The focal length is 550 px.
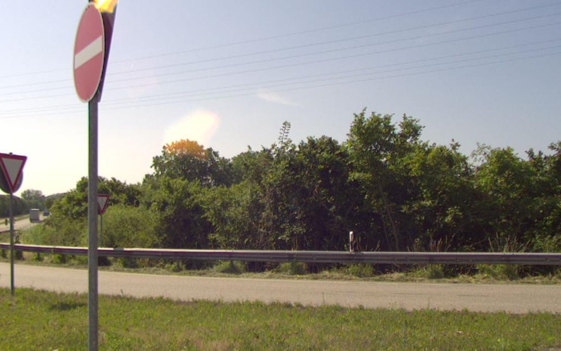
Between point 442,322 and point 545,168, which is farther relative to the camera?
point 545,168

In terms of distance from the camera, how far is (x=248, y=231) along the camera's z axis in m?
24.7

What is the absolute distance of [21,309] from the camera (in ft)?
28.3

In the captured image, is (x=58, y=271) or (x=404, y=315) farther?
(x=58, y=271)

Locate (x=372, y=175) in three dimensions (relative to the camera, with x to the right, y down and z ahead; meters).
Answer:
(3.85, 0.02, 24.00)

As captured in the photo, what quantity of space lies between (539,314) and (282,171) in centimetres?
1361

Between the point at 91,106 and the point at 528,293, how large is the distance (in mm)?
11134

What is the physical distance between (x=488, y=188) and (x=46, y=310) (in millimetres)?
20249

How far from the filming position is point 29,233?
52.9 meters

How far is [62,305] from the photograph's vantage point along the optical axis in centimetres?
895

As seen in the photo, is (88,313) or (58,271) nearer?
(88,313)

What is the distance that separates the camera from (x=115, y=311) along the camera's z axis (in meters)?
8.19

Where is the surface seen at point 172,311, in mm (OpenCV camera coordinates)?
(-1716, 2075, 8458)

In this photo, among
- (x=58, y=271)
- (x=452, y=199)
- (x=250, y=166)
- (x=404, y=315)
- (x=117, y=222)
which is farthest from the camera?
(x=117, y=222)

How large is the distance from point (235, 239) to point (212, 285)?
1104cm

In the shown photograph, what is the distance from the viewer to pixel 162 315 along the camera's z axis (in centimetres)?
790

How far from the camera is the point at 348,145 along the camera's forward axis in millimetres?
22777

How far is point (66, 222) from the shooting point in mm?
57882

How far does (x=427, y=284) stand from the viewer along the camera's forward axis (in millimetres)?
14186

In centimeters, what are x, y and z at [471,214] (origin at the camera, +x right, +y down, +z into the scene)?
(766, 157, 2308)

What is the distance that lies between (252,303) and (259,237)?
15.3 metres

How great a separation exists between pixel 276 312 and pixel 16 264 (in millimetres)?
16443

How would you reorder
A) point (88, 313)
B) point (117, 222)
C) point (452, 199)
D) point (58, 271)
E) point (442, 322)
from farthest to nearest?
point (117, 222) > point (452, 199) > point (58, 271) > point (442, 322) > point (88, 313)
